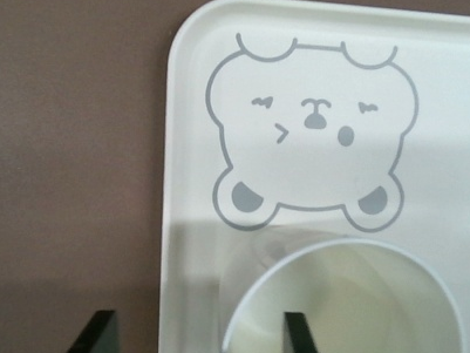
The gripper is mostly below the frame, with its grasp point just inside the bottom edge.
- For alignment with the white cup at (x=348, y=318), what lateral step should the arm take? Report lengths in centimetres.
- Right 6.4 cm.
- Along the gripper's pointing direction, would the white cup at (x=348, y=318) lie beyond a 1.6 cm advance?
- Yep.
